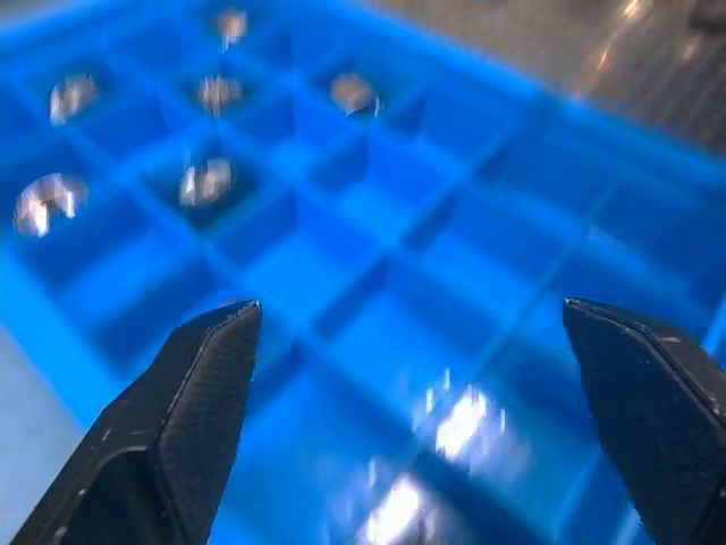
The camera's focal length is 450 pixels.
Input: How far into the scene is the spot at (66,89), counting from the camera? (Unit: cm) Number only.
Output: 24.6
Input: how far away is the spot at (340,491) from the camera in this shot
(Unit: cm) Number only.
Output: 15.5
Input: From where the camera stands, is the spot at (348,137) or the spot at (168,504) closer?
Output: spot at (168,504)
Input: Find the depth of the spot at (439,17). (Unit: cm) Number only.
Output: 38.7
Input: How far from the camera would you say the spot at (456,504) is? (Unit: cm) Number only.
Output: 15.2
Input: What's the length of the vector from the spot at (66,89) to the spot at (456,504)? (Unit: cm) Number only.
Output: 28.7
